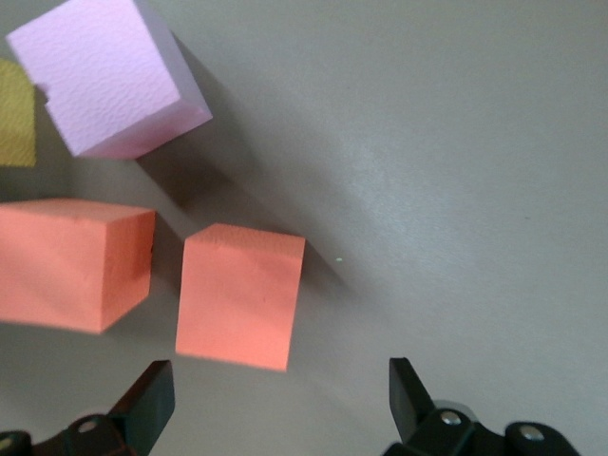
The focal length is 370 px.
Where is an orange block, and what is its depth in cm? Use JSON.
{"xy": [241, 271], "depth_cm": 18.7}
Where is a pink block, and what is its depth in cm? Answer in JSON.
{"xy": [106, 62], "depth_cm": 16.8}
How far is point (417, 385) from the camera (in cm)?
12.5
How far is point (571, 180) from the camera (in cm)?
23.2
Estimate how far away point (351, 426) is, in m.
0.259
